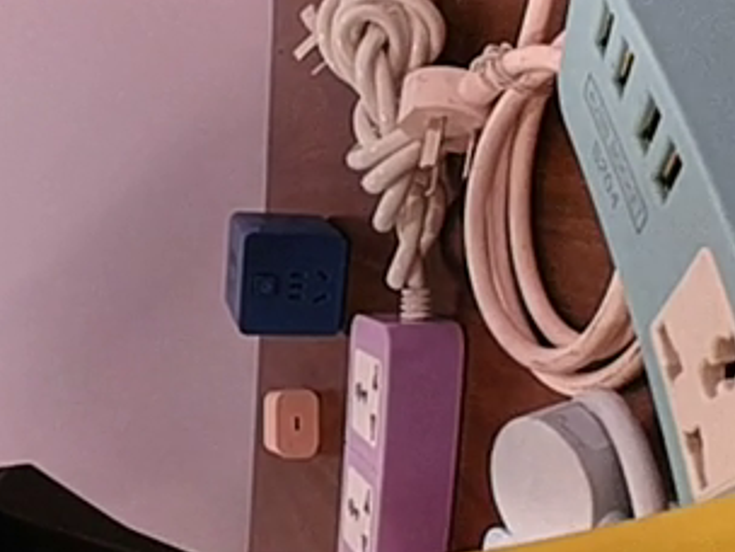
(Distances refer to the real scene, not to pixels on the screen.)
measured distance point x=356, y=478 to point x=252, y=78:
0.505 m
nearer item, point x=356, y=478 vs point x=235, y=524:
Point x=356, y=478
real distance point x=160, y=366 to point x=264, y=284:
0.339 m
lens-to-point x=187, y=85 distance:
0.729 m
